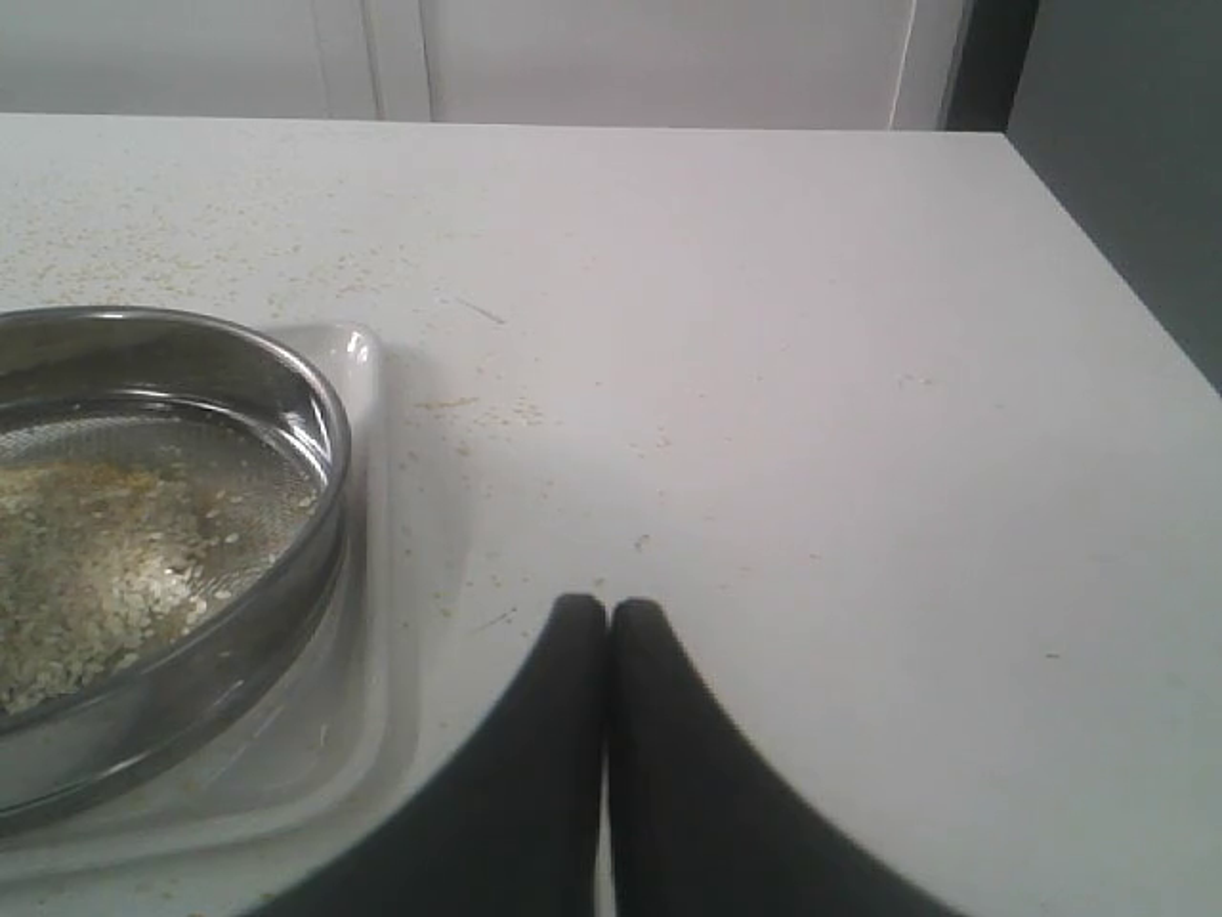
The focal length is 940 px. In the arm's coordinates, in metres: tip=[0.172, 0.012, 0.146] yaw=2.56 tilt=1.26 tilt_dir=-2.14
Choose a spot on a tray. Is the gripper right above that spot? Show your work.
Tray: at (373, 631)
Going straight down, the gripper lands: below the image
Gap right in the image ≈ -0.084 m
Gap up in the image ≈ 0.134 m
Image right, in the arm's axes = (cos(yaw), sin(yaw)) = (cos(2.56), sin(2.56)) = (-0.836, 0.549)
Image up, in the arm's axes = (-sin(yaw), cos(yaw)) = (-0.549, -0.836)
Move = gap right × image right + gap up × image up = -0.084 × (-0.836, 0.549) + 0.134 × (-0.549, -0.836) = (-0.003, -0.158) m
Target = tip + move = (0.172, 0.012) + (-0.003, -0.158) = (0.169, -0.146) m
Distance to move = √((-0.003)² + (-0.158)²) = 0.158 m
Lined up (within 0.02 m)? 0.158 ≥ 0.02, so no
